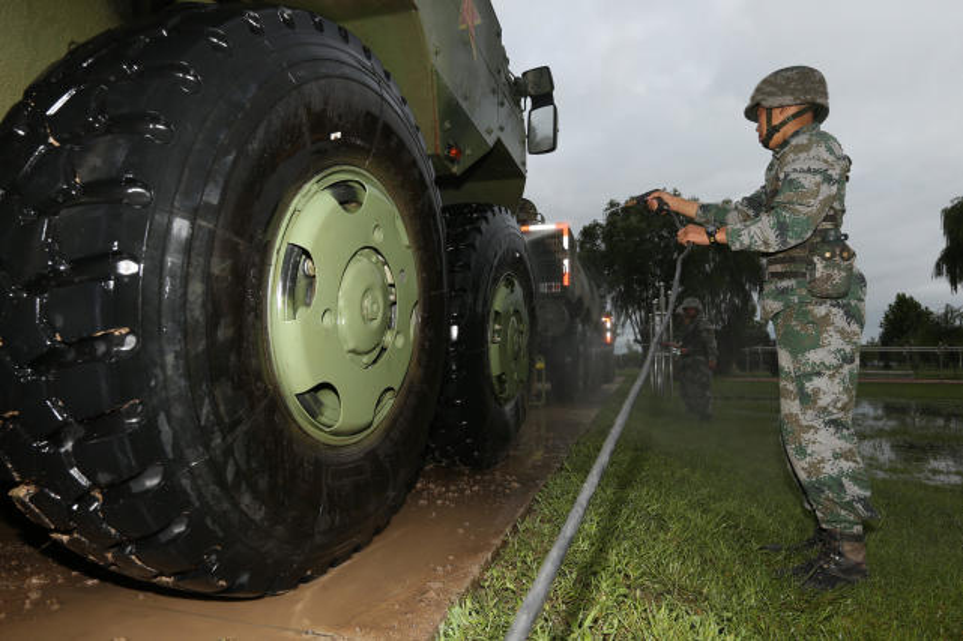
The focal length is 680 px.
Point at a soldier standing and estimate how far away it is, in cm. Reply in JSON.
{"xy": [804, 305], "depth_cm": 232.1}
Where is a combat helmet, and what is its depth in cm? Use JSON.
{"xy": [789, 95], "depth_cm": 236.6}
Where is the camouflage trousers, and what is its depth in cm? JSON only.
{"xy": [824, 409], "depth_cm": 226.1}
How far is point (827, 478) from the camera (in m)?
2.237
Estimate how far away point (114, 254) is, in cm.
115.5
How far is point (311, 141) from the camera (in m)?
1.431
